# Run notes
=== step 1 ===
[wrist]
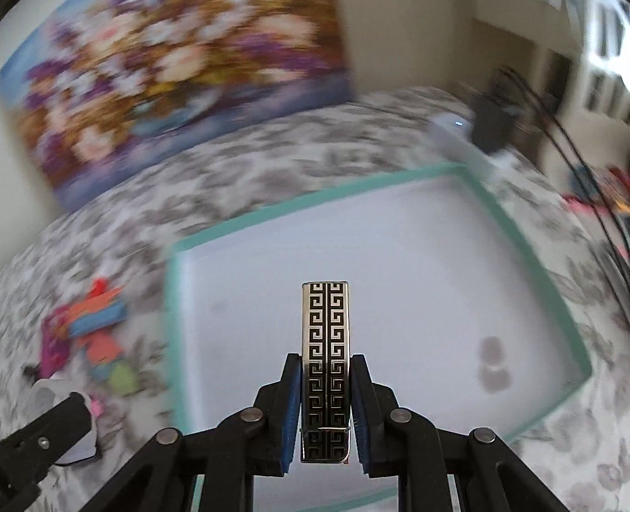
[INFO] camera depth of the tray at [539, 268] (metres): 0.172
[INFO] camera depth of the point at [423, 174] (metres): 0.247
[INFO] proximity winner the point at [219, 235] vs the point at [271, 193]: point at [219, 235]
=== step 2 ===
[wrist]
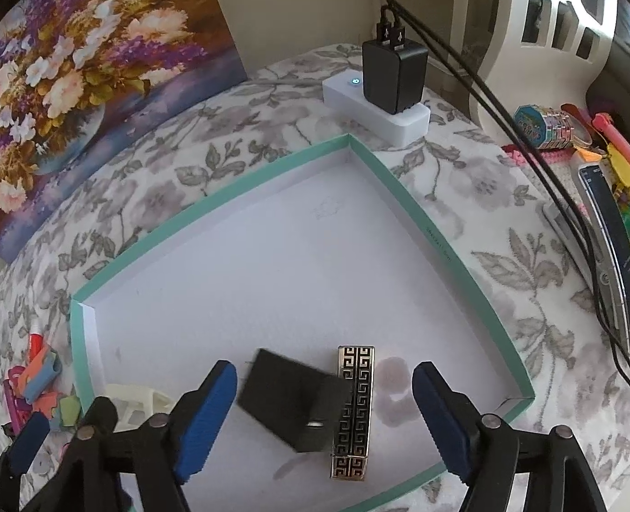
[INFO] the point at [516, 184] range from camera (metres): 0.206
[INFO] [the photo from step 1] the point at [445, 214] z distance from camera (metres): 0.244
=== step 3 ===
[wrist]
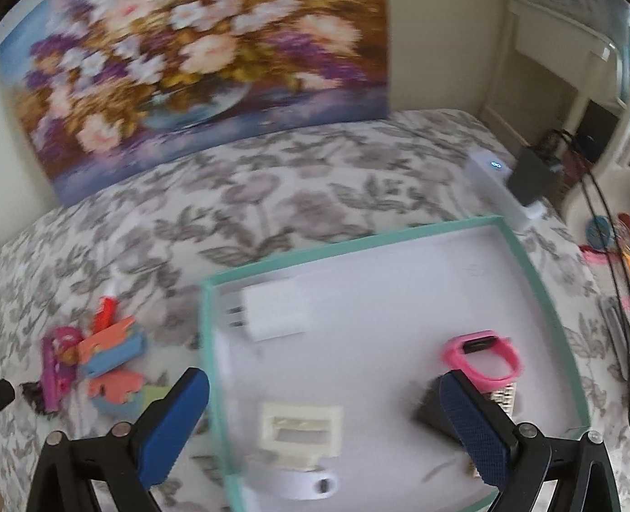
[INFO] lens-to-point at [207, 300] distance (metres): 0.209
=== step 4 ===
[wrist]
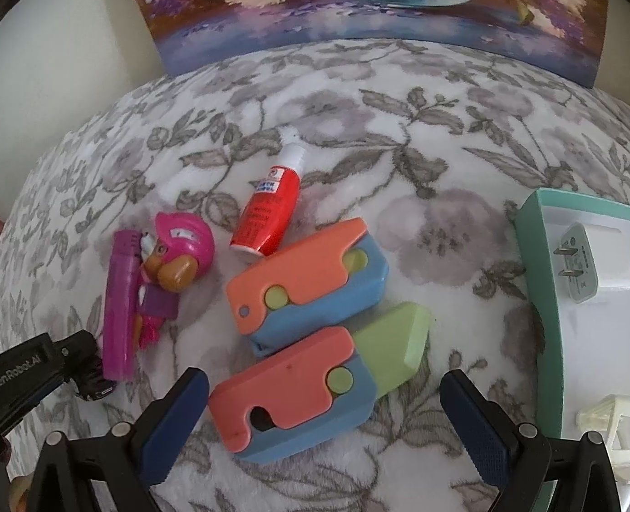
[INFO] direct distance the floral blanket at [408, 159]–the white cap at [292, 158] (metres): 0.070
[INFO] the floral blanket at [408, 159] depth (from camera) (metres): 0.157
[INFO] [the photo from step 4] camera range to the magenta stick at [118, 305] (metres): 0.116
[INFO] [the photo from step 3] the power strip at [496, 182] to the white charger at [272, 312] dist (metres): 0.288
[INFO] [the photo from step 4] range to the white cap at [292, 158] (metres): 0.154
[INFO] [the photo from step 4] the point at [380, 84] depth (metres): 0.196
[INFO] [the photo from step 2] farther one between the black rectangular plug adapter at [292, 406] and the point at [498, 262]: point at [498, 262]
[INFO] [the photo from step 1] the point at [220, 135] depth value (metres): 0.405
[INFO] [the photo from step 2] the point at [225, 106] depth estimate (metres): 0.315
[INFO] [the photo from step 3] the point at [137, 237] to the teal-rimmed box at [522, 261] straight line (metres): 0.424
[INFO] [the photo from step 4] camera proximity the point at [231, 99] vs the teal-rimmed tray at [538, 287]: teal-rimmed tray at [538, 287]
